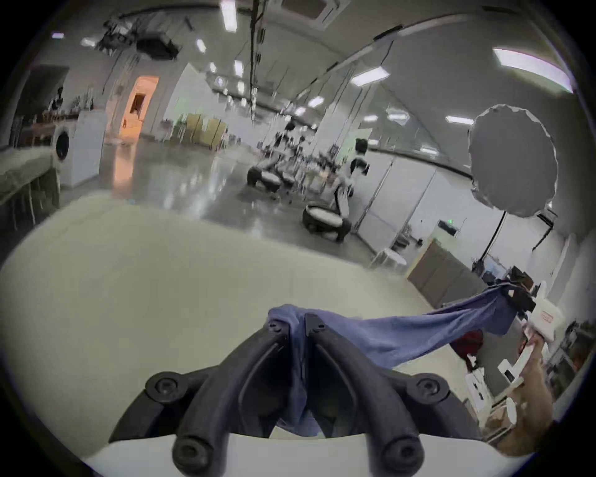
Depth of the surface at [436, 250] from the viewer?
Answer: roughly 983 mm
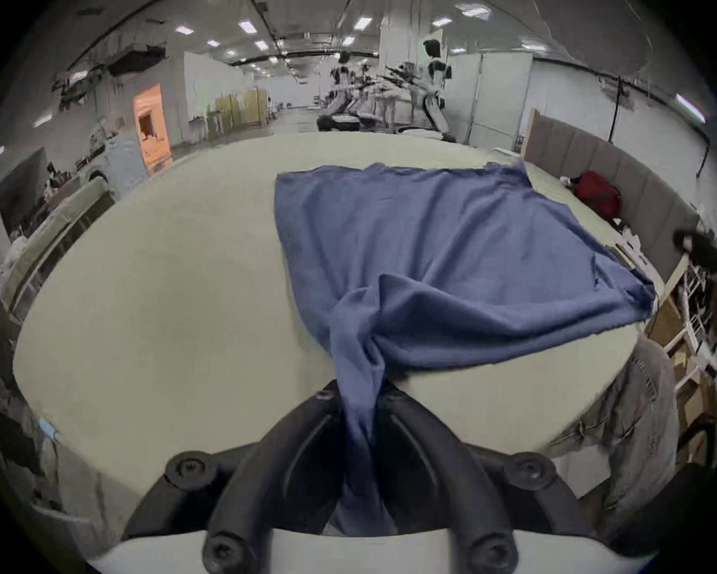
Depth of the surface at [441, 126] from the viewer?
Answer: roughly 2060 mm
